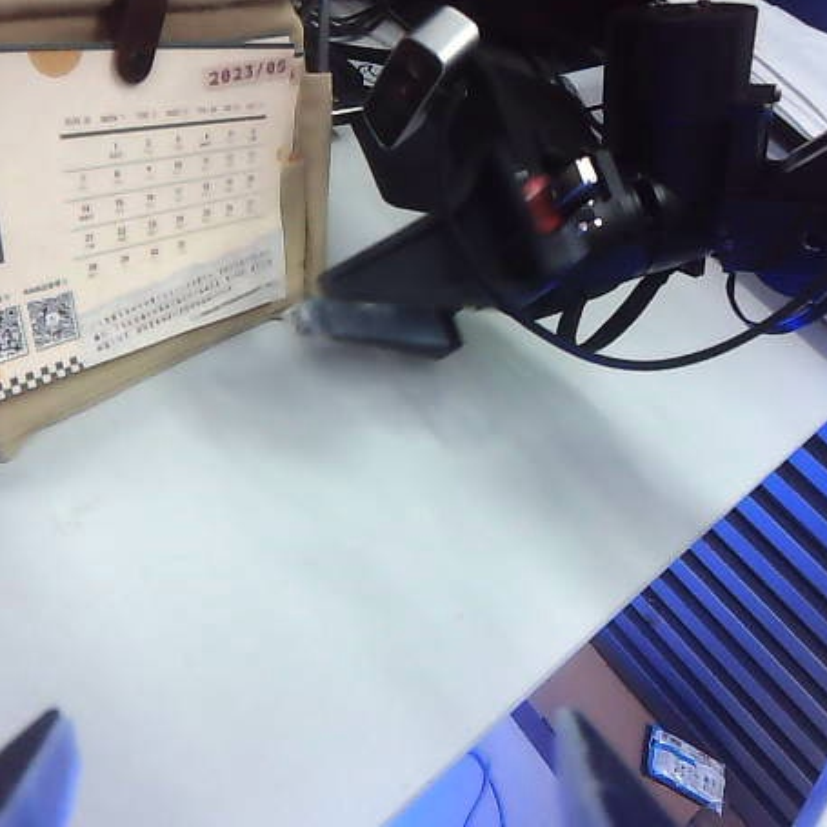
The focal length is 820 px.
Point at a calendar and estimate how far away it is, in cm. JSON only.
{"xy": [99, 209], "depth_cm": 29.8}
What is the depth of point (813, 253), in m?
0.34
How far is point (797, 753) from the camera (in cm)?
111.8
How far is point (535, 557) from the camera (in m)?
0.38
